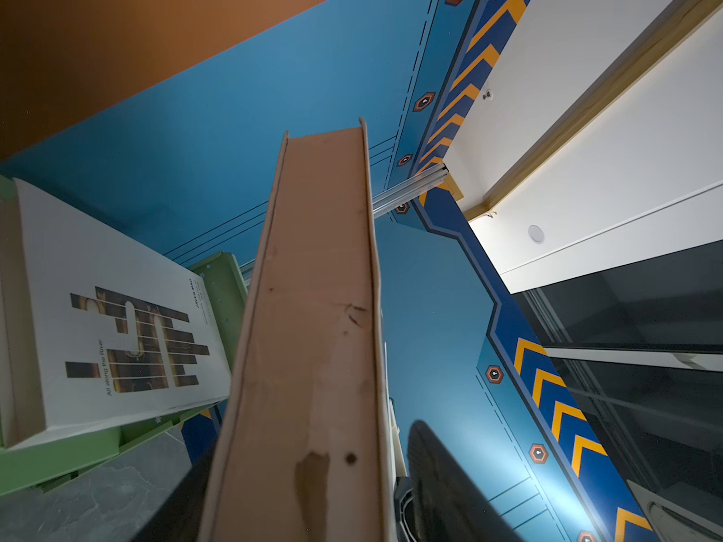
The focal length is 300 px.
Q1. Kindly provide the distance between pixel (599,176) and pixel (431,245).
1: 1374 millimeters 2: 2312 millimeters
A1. 1

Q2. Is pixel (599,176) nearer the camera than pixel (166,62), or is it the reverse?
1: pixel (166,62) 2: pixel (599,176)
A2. 1

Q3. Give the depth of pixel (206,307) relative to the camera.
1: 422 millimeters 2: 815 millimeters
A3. 1

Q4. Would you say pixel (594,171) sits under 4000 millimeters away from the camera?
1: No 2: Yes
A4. 2

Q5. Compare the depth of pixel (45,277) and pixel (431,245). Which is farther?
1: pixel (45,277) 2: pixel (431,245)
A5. 2

